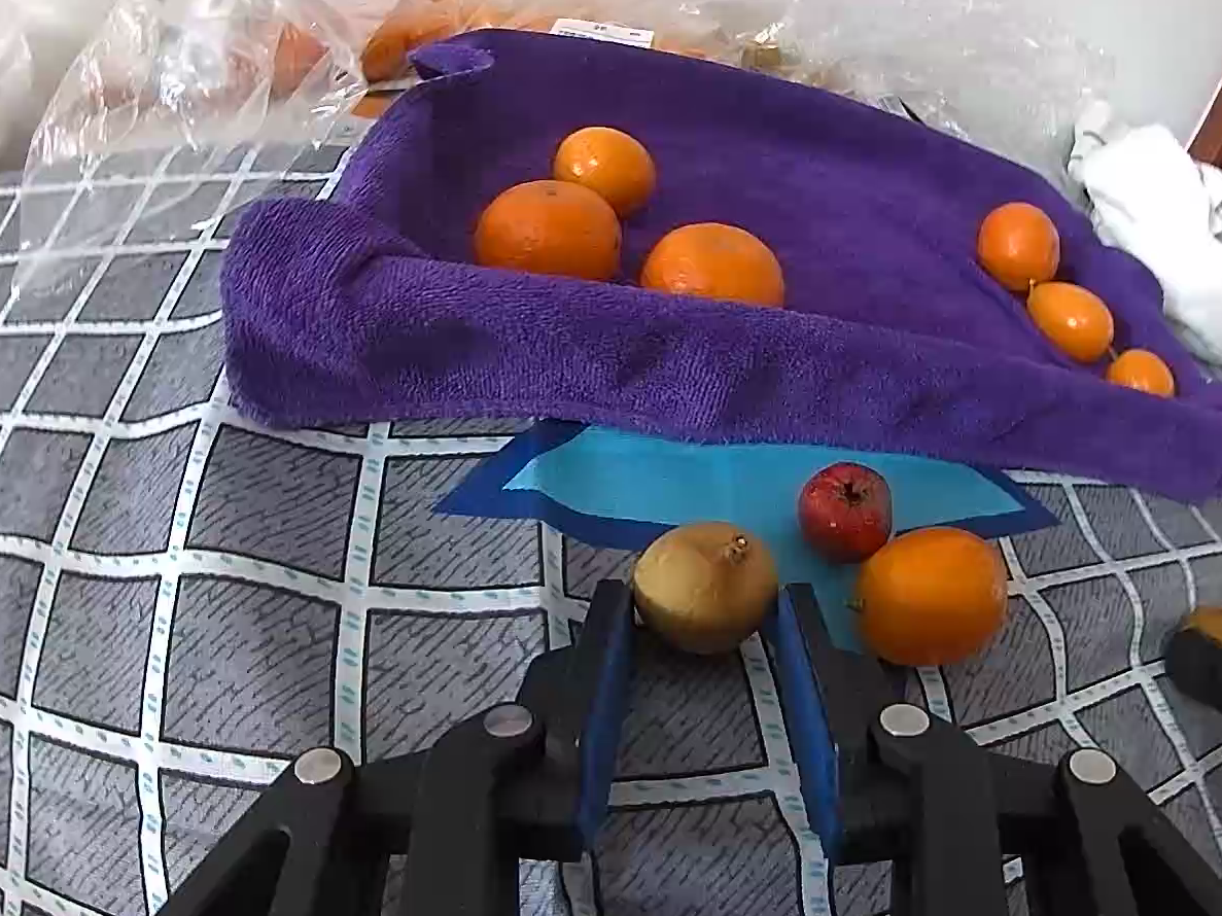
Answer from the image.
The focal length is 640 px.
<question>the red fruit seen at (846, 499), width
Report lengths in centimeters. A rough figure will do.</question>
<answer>2 centimeters</answer>
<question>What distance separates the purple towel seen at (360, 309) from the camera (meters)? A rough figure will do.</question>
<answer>0.11 meters</answer>
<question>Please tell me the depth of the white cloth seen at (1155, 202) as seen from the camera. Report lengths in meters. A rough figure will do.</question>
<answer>0.32 meters</answer>
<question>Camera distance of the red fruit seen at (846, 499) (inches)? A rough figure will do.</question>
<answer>6 inches</answer>
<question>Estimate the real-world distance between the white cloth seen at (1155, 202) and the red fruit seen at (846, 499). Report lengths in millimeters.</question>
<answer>366 millimeters</answer>
